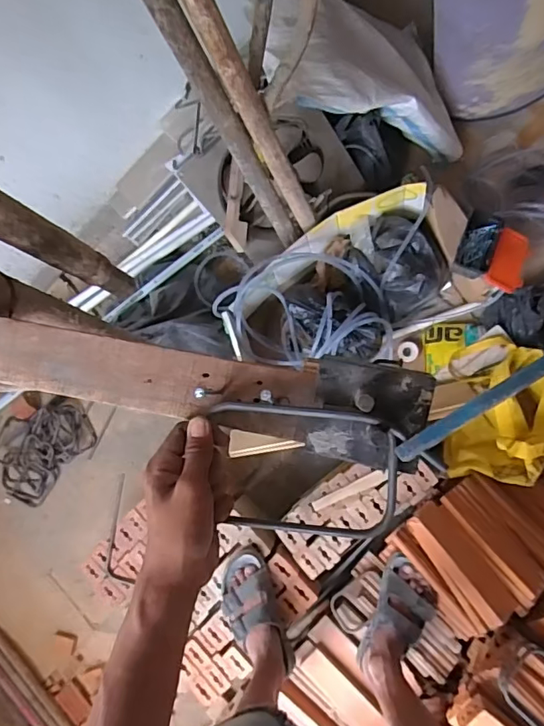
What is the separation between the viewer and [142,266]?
4.576 feet

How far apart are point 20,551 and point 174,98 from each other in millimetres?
1285

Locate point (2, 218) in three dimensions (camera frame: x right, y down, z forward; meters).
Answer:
(-0.240, -0.128, 0.461)

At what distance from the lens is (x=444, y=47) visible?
1.20 meters

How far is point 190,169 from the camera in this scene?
1.24m

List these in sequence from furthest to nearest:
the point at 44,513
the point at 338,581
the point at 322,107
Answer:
the point at 44,513 > the point at 338,581 > the point at 322,107

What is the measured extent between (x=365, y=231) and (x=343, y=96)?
28.5 cm

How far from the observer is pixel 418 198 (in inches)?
45.86

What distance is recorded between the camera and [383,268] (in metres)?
1.27

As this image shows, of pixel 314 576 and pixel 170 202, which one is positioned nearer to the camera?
pixel 314 576

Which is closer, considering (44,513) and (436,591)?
(436,591)

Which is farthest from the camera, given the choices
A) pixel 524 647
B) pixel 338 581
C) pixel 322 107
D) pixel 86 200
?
pixel 86 200

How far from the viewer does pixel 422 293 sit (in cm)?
119.6

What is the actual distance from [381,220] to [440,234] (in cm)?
14.4

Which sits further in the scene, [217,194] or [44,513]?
[44,513]

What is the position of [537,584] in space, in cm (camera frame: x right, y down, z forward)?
(50.4, 42.2, 98.5)

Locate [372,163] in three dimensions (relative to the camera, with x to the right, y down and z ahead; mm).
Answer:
(248, -492, 1278)

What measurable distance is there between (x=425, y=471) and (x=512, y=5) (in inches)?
38.64

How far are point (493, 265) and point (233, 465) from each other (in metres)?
0.78

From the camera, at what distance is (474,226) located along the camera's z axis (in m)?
1.18

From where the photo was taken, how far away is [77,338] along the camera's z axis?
1.477 feet

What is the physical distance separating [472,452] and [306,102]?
2.688 ft

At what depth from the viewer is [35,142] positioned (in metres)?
1.09
